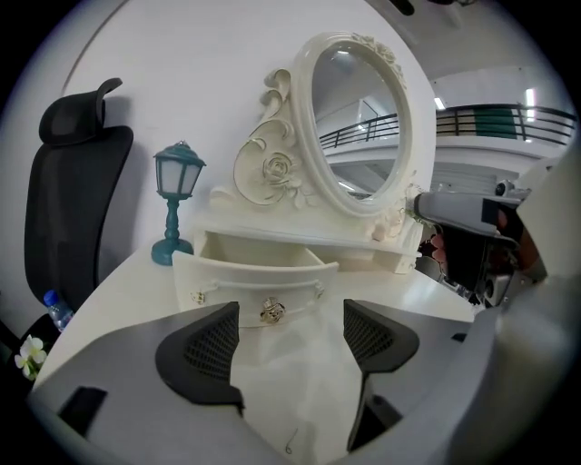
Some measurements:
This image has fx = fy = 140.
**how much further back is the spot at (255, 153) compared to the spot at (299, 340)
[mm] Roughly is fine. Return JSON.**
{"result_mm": 116}

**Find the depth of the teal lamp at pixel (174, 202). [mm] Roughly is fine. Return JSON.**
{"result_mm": 173}

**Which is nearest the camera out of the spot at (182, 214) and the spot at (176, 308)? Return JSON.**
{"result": "spot at (176, 308)"}

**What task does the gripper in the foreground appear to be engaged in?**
It appears to be opening or closing the drawer of a dressing table.

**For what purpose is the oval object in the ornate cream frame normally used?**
It is a mirror, normally used for viewing one's own reflection.

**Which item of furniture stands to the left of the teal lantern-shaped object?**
A black chair with a headrest

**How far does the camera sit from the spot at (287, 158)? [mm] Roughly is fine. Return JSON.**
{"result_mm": 259}

